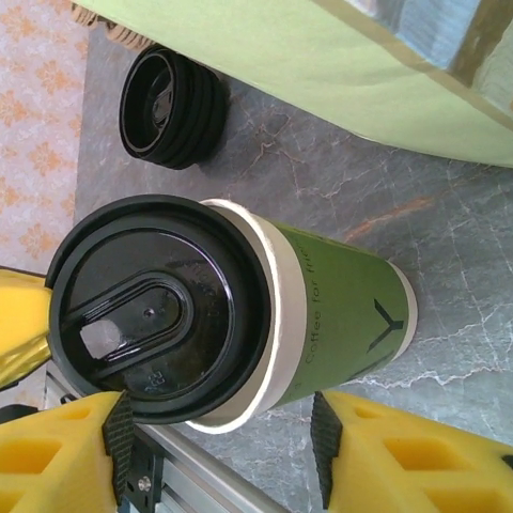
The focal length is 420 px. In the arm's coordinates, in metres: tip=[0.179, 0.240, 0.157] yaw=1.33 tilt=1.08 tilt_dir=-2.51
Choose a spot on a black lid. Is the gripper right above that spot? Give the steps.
Black lid: at (159, 266)
Where the gripper would land: (501, 365)
Error right in the picture: about -0.056 m
Error up in the picture: about 0.039 m
Picture right, in the arm's axes = (cos(yaw), sin(yaw)) = (cos(1.33), sin(1.33)) = (0.238, 0.971)
Picture up, in the arm's axes = (-sin(yaw), cos(yaw)) = (-0.971, 0.238)
Move = error right * picture right + error up * picture up = -0.056 * (0.238, 0.971) + 0.039 * (-0.971, 0.238) = (-0.051, -0.045) m
New position = tip + move = (0.179, 0.240) + (-0.051, -0.045) = (0.128, 0.195) m
Distance to move = sqrt((-0.051)^2 + (-0.045)^2) = 0.068 m
Lined up (within 0.02 m)? 0.068 >= 0.02, so no
